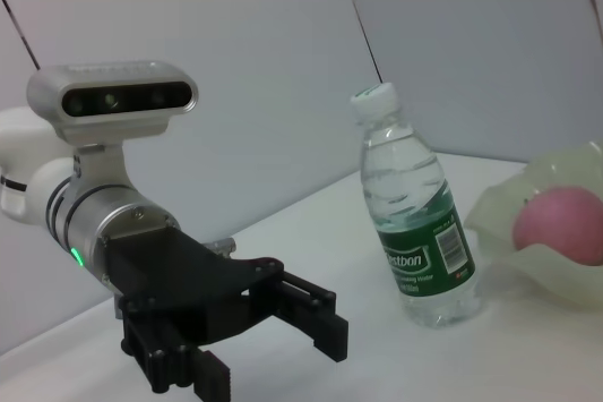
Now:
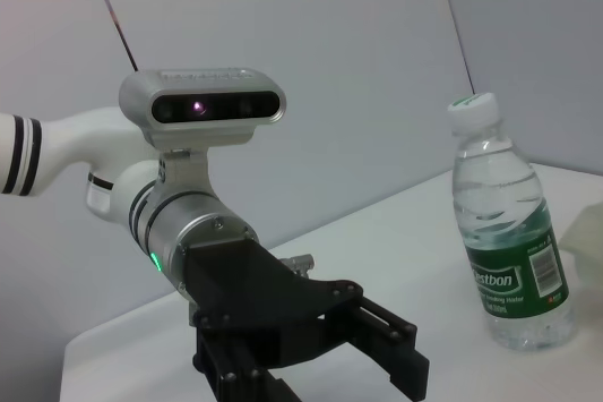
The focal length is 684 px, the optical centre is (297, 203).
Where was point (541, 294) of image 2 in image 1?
[449, 271]
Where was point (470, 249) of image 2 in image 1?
[381, 233]
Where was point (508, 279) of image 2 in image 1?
[418, 258]
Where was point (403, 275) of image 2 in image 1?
[325, 267]
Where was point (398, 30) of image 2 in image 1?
[307, 30]
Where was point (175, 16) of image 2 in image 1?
[82, 24]
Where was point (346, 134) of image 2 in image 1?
[264, 134]
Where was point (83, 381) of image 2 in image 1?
[8, 399]
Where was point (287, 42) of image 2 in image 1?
[199, 46]
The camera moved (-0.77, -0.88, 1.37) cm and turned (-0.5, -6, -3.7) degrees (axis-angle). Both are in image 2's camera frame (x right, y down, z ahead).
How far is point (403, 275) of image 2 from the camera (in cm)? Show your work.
In image 1: (325, 267)
Lens distortion: small
Without the rotation = (325, 267) rotated by (0.5, 6, 3.7) degrees = (393, 266)
Parallax in x = 393 - 403 = -10 px
Pixels from centre = 393 - 297 = 96 px
Depth = (focal length · move right - pixels from centre · move ahead) / parallax = (684 · (-0.77) - 96 · 1.37) / (-10) = (-526.68 - 131.52) / (-10) = -658.2 / (-10) = 65.8 cm
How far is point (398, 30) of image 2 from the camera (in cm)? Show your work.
In image 1: (307, 30)
Lens distortion: small
Without the rotation = (307, 30) rotated by (0.5, 6, 3.7) degrees = (391, 26)
Parallax in x = 391 - 398 = -7 px, too small to triangulate
Depth ≈ 87.4 cm
